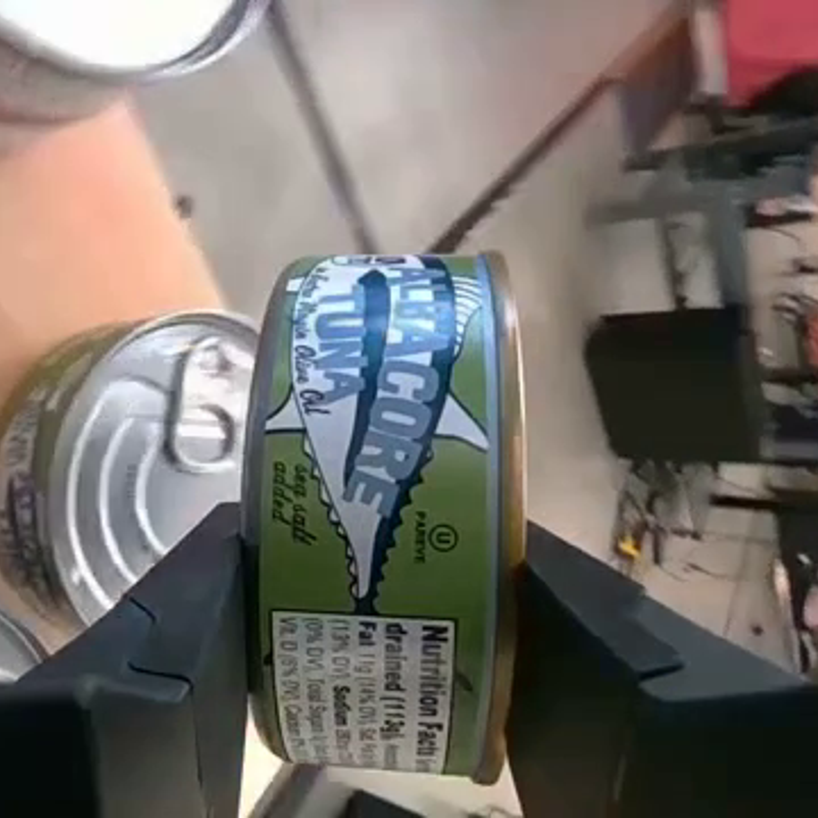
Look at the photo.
### Relative to the green-labelled tuna tin at column 387, row 512, is the silver-topped tins at column 121, row 464 farther from or closer to the camera?
Farther.

### Toward which side of the frame must the green-labelled tuna tin at column 387, row 512 be moved to get to the silver-topped tins at column 121, row 464? Say left or right.
Left.

### Is the green-labelled tuna tin at column 387, row 512 too wide to fit in the gripper, which opens to 1.7 cm? Yes or no?
Yes.

